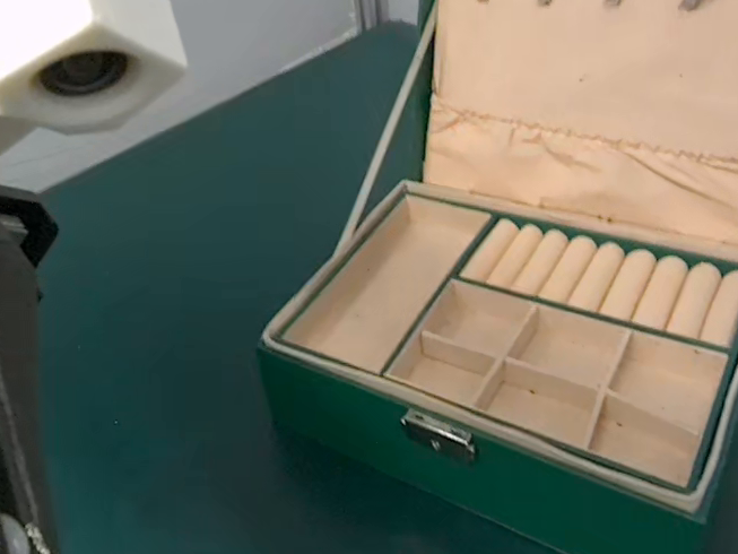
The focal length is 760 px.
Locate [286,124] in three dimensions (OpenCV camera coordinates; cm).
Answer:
(-8.7, -14.2, 76.6)

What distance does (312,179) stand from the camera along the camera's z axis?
2.249 ft

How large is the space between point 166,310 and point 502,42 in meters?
0.285

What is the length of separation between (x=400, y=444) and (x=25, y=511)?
266 millimetres

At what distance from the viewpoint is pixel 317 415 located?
0.420 metres

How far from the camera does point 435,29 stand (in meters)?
0.512

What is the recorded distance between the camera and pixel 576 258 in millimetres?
469

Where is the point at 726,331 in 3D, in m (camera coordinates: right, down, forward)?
(0.180, 0.027, 0.420)

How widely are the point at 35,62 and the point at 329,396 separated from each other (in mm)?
287

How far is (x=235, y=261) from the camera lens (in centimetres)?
58.9

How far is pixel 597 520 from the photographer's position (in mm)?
355

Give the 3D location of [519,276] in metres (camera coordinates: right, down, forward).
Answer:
(0.085, 0.000, 0.465)

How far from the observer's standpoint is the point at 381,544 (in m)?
0.390

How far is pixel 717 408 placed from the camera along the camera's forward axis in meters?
0.377

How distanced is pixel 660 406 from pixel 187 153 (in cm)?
50.3

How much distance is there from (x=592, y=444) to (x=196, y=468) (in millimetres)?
213

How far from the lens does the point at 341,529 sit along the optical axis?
397mm

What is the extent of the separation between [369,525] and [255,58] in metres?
0.586
